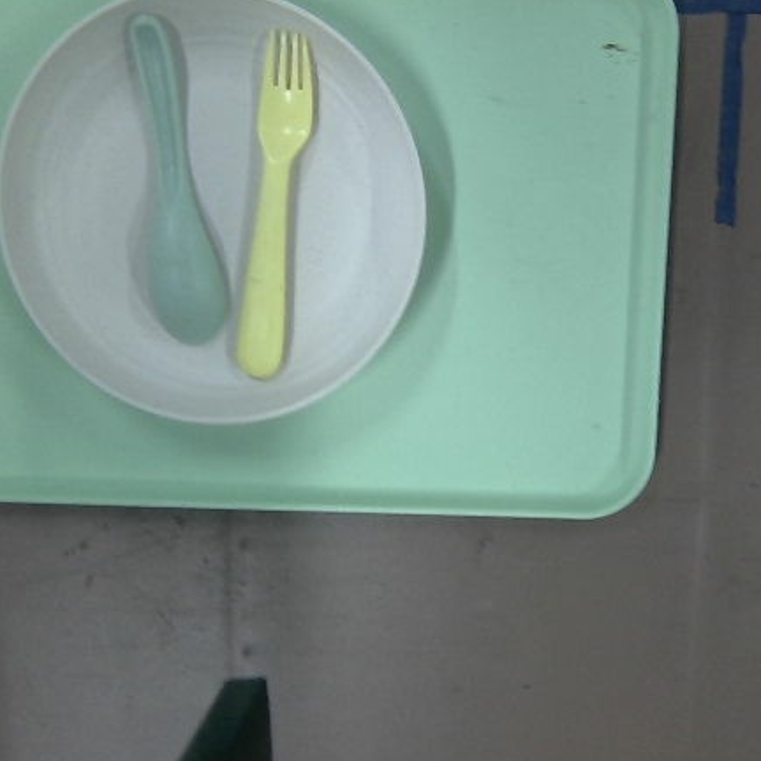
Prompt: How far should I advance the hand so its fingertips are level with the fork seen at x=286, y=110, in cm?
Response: Approximately 24.4 cm

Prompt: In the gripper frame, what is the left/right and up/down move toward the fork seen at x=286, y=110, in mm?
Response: 91 mm to the left, 168 mm up

